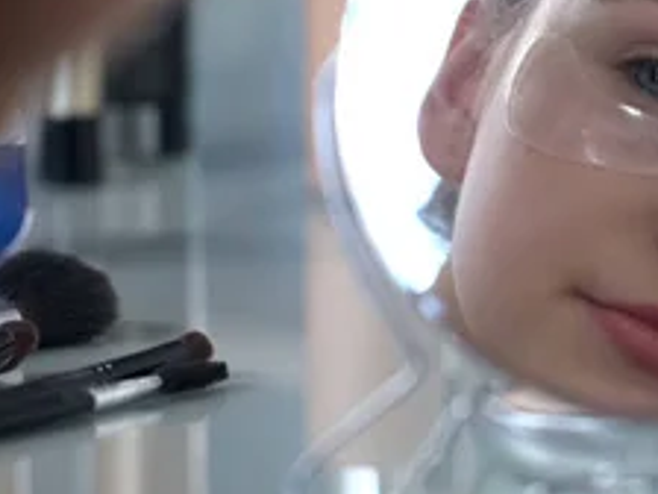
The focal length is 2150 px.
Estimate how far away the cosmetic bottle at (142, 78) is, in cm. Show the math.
Edge pixels: (175, 0), (175, 159)
Actual size ≈ 9.3 cm
Apparent size = 159 - 0 = 159 px
Distance = focal length · actual size / apparent size = 2150 · 9.3 / 159 = 125.8 cm
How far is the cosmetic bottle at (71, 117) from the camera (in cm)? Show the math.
Edge pixels: (73, 53), (71, 186)
Actual size ≈ 7.4 cm
Apparent size = √((73 - 71)² + (186 - 53)²) = 133 px
Distance = focal length · actual size / apparent size = 2150 · 7.4 / 133 = 119.6 cm
